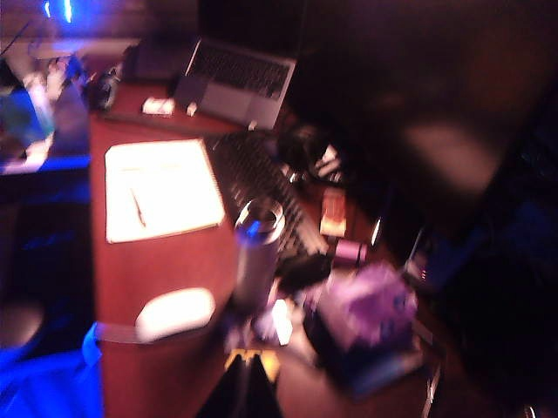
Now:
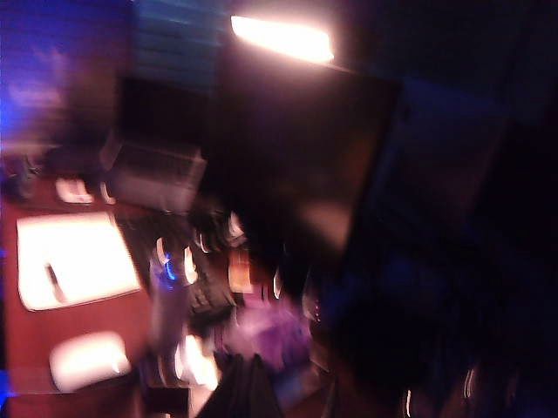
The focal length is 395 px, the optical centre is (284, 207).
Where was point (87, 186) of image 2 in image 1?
[168, 94]
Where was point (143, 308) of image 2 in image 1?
[228, 246]
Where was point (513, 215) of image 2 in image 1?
out of view
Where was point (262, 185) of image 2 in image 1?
[365, 104]
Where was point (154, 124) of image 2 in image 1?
[237, 17]
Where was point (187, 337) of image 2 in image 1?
[273, 288]
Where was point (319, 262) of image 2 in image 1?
[432, 212]
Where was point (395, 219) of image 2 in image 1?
[525, 142]
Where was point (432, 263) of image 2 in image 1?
out of view
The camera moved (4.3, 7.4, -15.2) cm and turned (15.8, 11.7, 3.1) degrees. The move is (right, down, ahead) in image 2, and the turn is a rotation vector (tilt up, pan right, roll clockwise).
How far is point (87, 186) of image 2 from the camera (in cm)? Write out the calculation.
Match in image 1: (168, 94)
Lens distortion: small
Without the rotation = (168, 94) rotated by (-15.8, -11.7, -3.1) degrees = (76, 210)
Disparity in y = 210 - 186 = 24 px
Pixels from centre = 210 - 207 = 3 px
Depth = (focal length * move down - pixels from centre * move ahead) / disparity = (395 * 7.4 - 3 * (-15.2)) / 24 = (2923 - (-45.6)) / 24 = 2968.6 / 24 = 123.7 cm
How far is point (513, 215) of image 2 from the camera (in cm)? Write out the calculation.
Match in image 1: out of view, so can't triangulate
Depth ~ 115.7 cm
